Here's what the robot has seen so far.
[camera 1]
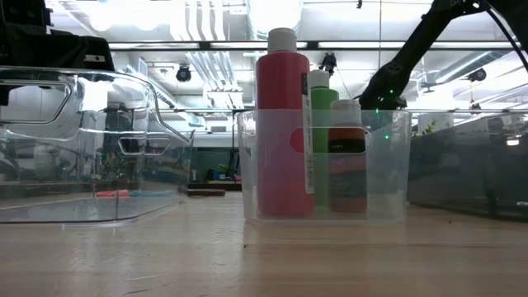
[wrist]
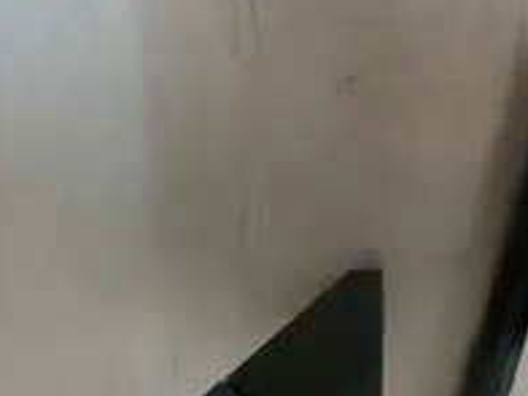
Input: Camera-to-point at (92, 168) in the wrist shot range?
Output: 99 mm.
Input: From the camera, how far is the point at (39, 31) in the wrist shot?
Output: 95 mm.
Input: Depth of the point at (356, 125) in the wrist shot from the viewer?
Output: 96 mm.
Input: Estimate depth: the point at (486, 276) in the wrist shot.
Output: 103 mm.
